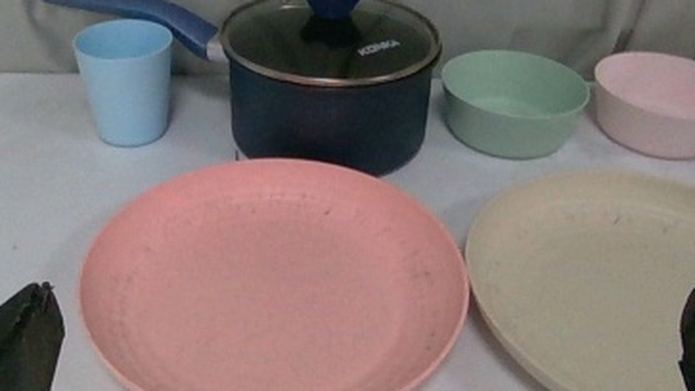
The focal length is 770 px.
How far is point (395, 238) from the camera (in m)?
0.498
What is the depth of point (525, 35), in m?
0.690
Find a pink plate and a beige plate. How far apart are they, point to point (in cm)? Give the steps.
Pink plate: pixel (270, 299), depth ≈ 46.5 cm
Beige plate: pixel (588, 261), depth ≈ 49.6 cm
Offset across the image ≈ 20.7 cm
Depth offset = 49.6 − 46.5 = 3.1 cm
Straight-line distance = √(offset across the image² + depth offset²) = √(20.7² + 3.1²) = 20.9 cm
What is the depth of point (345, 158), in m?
0.565
